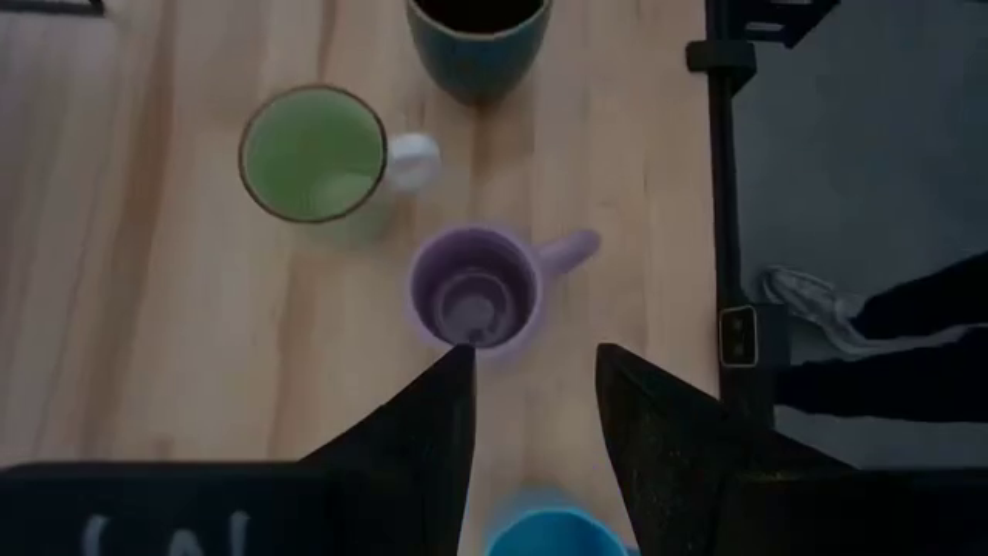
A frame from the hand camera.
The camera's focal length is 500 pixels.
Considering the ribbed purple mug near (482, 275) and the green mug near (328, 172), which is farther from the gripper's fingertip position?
the green mug

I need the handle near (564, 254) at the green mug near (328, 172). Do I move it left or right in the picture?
left

